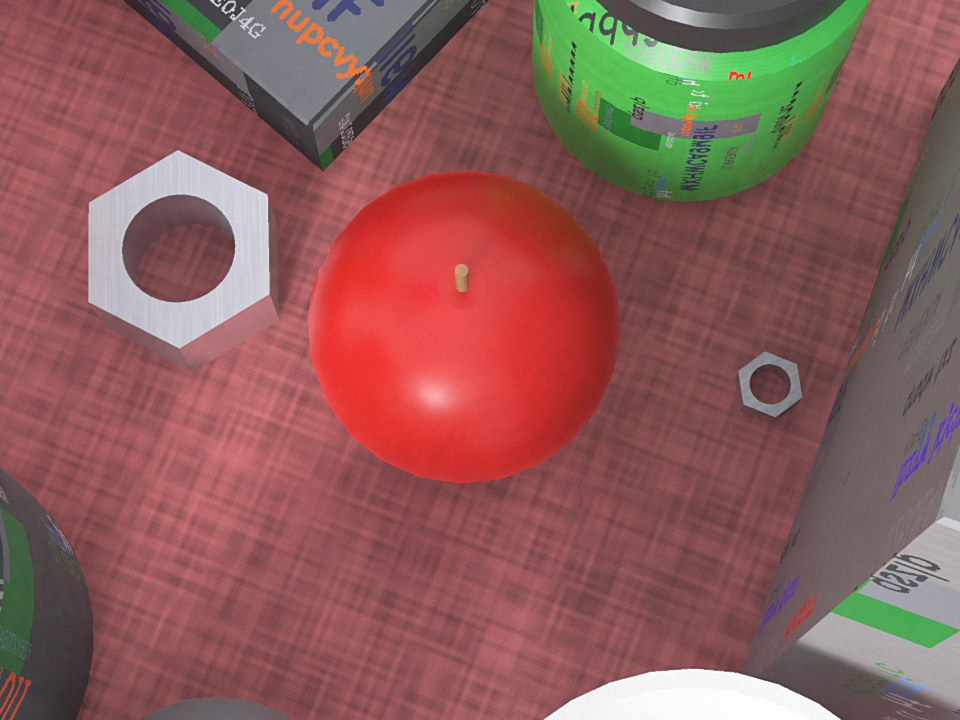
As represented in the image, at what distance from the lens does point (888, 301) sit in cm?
40.9

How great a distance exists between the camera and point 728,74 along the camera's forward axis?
15.47 inches

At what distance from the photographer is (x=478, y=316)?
1.312 feet

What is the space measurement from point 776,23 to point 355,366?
10.4cm

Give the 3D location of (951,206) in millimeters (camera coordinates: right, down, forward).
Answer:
(80, -26, 352)

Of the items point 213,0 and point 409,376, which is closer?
point 409,376

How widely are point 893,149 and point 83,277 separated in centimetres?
18.4

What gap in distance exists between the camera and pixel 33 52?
47.7 centimetres

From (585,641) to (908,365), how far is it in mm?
136

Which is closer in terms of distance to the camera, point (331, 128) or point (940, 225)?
point (940, 225)

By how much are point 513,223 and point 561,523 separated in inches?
2.96

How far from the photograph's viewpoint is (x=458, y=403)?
402 mm

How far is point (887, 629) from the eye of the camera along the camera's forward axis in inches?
12.18

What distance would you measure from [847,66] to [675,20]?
110mm

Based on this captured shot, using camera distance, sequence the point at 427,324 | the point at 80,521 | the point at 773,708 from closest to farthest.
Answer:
the point at 773,708 < the point at 427,324 < the point at 80,521

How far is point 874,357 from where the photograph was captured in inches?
15.54

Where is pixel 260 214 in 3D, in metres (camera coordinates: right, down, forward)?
(-0.047, -0.031, 0.446)

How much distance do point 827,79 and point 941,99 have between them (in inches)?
1.97

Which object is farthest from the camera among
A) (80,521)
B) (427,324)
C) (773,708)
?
(80,521)

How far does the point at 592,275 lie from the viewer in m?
0.41

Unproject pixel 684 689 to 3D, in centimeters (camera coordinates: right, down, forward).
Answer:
(3.4, 5.4, 34.2)

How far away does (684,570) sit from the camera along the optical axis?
17.57 inches
